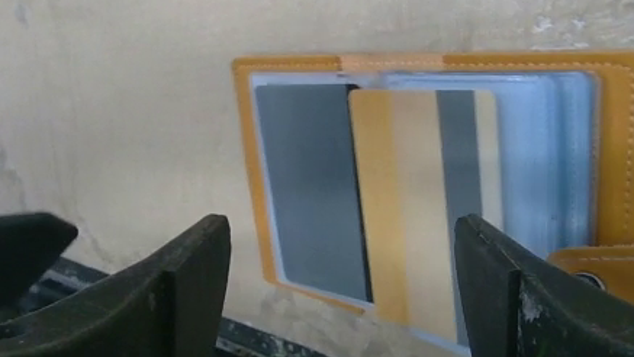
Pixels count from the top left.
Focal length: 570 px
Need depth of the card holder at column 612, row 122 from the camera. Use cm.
14.7 cm
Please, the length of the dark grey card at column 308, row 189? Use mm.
86 mm
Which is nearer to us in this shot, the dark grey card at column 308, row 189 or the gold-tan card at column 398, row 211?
The gold-tan card
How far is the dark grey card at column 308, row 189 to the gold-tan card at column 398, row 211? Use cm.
4.6 cm
